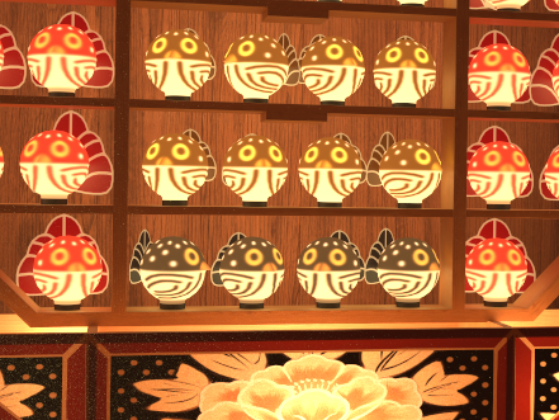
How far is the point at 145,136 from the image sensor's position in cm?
296

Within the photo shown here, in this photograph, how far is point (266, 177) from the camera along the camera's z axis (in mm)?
2370

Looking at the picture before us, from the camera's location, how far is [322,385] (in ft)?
7.48

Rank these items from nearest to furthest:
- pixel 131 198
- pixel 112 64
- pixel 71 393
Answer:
pixel 71 393 → pixel 112 64 → pixel 131 198

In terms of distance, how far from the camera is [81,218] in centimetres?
294

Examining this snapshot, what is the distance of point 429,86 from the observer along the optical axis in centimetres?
244

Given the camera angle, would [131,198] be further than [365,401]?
Yes

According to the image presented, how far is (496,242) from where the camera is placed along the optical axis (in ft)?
8.14

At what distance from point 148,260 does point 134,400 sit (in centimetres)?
30

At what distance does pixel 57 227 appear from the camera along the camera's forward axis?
244 centimetres

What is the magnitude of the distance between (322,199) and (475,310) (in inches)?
16.4

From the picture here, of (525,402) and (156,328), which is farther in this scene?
(156,328)

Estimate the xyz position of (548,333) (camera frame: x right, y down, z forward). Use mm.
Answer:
(569, 261, 2346)

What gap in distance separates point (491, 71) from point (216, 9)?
0.62 metres

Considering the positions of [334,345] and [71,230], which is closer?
[334,345]

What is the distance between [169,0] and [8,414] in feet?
2.91

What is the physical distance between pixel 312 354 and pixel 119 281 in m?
0.43

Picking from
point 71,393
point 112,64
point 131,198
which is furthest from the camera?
point 131,198

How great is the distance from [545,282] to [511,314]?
0.12 m

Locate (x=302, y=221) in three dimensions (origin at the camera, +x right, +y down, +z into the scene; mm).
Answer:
(63, 31, 3028)

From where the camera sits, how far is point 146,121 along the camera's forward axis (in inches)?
117

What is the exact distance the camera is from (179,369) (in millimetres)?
2237

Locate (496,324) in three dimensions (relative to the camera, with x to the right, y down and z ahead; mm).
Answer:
(468, 247, 2399)
